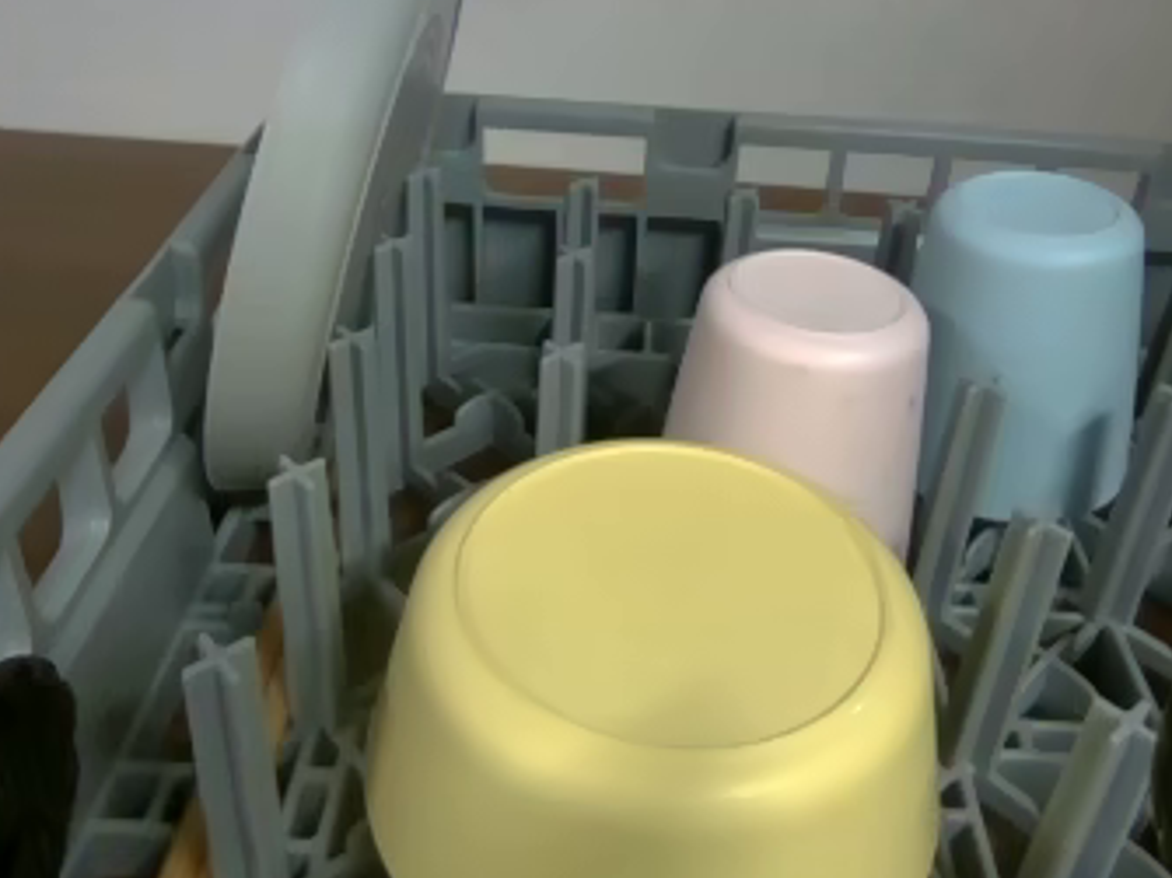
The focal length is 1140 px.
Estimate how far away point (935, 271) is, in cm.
31.9
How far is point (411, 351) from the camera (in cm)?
37.4
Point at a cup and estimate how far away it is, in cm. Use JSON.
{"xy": [809, 337], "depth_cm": 26.9}
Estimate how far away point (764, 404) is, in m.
0.271
